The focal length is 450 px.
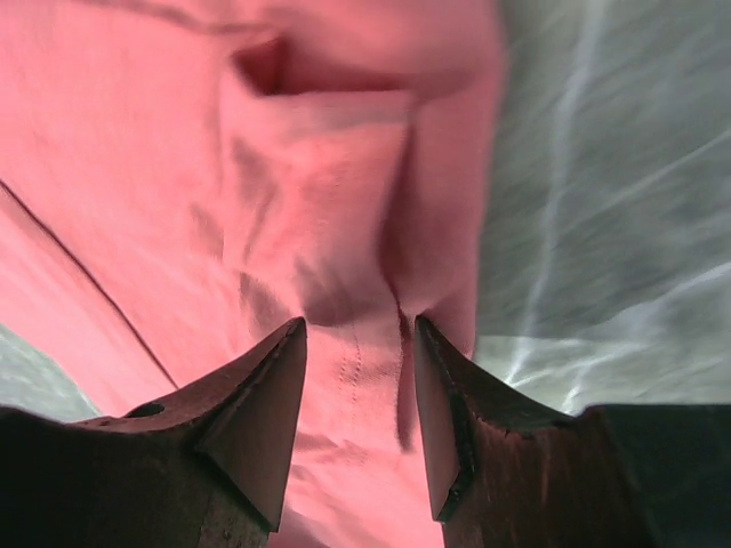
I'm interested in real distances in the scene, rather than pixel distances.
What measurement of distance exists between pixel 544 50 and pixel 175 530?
0.337 ft

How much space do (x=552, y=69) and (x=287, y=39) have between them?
0.057 m

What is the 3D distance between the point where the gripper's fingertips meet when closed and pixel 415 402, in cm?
3.9

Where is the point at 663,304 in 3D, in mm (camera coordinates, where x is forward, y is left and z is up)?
(114, -74, -8)

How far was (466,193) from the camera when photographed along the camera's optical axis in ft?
0.364

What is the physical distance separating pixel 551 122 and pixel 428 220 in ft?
0.123

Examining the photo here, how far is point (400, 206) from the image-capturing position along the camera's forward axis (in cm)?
11.8

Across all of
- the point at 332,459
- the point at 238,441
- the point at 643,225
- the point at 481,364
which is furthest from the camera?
the point at 332,459

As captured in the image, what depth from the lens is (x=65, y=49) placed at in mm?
117

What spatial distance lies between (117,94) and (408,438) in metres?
0.154

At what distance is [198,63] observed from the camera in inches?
4.28

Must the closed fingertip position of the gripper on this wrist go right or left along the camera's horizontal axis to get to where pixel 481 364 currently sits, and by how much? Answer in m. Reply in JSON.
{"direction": "right", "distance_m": 0.042}

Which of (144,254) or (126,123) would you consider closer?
(126,123)

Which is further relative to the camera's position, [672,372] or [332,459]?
[332,459]

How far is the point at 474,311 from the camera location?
13.7 cm

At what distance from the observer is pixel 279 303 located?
15.0 cm

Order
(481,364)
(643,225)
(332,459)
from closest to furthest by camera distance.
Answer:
1. (643,225)
2. (481,364)
3. (332,459)

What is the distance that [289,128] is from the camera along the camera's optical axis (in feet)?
0.364

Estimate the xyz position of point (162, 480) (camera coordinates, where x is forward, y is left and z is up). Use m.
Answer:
(0.054, 0.026, -0.025)

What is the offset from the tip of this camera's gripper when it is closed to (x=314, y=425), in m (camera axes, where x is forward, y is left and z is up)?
(0.037, 0.020, -0.045)

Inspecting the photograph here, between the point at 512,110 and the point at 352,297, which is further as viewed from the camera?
the point at 352,297

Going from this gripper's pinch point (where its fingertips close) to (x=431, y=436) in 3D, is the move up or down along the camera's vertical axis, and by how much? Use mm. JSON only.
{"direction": "down", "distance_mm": 20}

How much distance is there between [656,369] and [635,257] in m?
0.041

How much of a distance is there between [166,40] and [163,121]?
0.023 meters

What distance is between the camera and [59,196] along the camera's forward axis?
6.11 inches

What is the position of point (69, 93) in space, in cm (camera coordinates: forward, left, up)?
(12.6, 8.7, 5.1)

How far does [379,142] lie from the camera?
10.7 centimetres
